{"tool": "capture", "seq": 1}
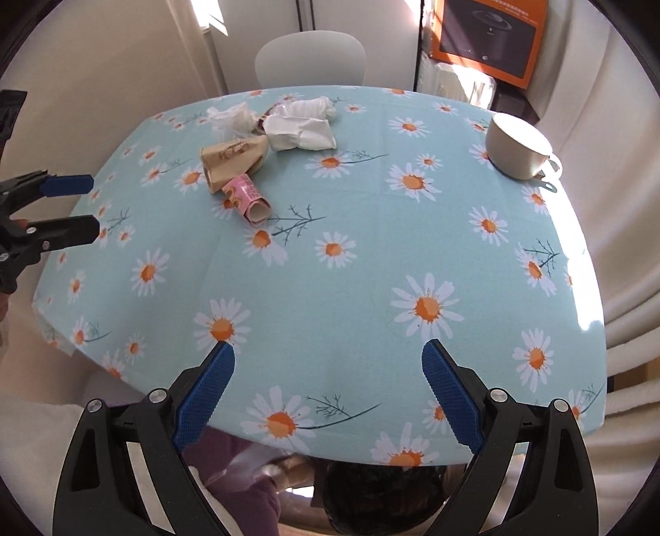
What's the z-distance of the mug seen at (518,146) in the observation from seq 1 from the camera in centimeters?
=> ~22.2 centimeters
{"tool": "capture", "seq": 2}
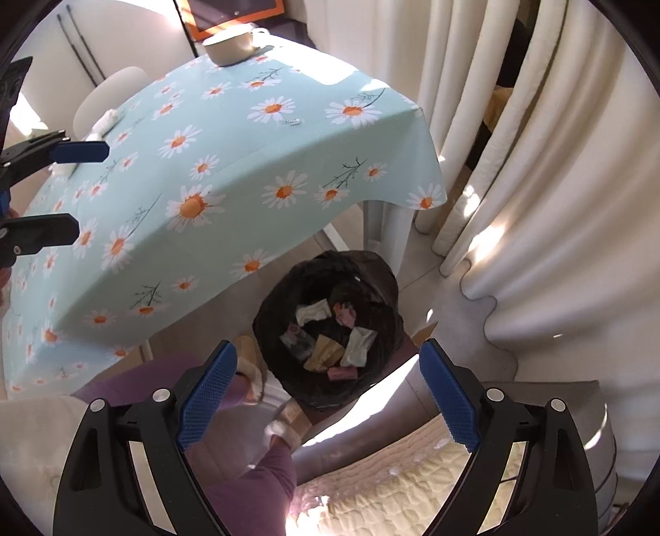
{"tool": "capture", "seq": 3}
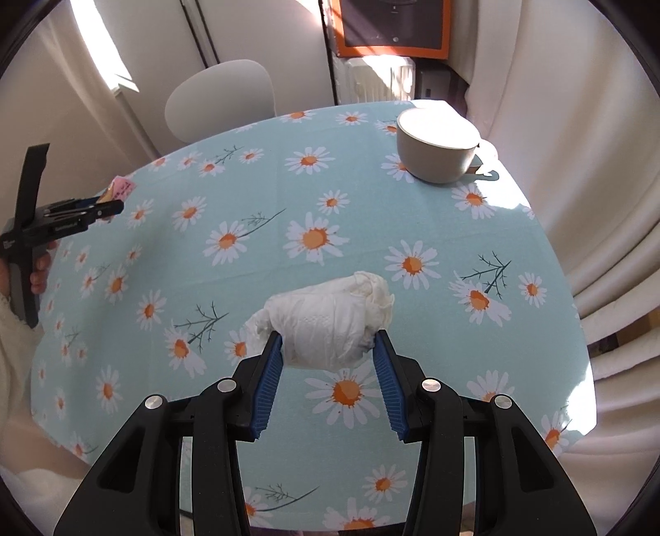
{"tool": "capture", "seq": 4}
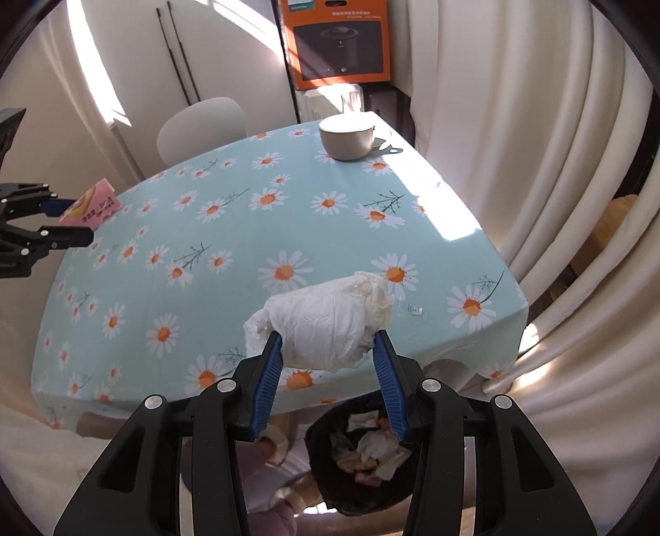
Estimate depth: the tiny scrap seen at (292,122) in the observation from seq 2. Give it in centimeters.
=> ~24.4 centimeters
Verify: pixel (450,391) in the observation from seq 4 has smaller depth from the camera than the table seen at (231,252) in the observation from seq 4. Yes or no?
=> yes
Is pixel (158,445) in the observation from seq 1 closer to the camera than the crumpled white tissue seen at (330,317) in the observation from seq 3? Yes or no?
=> yes
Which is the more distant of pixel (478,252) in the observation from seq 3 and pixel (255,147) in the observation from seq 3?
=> pixel (255,147) in the observation from seq 3
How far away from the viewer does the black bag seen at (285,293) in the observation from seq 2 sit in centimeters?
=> ~48.0 centimeters
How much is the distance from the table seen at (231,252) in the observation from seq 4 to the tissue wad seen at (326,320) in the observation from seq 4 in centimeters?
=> ~26.9 centimeters
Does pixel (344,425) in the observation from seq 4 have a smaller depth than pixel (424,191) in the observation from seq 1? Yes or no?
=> no
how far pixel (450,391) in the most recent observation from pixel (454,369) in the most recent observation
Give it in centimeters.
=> ~44.8 centimeters
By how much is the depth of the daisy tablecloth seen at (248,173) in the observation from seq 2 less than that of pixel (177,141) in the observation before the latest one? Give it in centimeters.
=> 84.9 centimeters
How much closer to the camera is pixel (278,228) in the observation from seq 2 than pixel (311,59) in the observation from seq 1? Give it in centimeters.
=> 31.9 centimeters
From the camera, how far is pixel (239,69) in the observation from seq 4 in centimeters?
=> ~89.3 centimeters
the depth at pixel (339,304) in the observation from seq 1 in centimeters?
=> ~21.7 centimeters
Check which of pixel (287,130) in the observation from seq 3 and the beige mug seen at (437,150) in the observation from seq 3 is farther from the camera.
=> pixel (287,130) in the observation from seq 3
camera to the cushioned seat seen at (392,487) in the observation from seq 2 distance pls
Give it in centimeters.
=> ~38.8 centimeters
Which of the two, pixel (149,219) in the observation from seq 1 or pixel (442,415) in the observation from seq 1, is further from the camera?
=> pixel (149,219) in the observation from seq 1
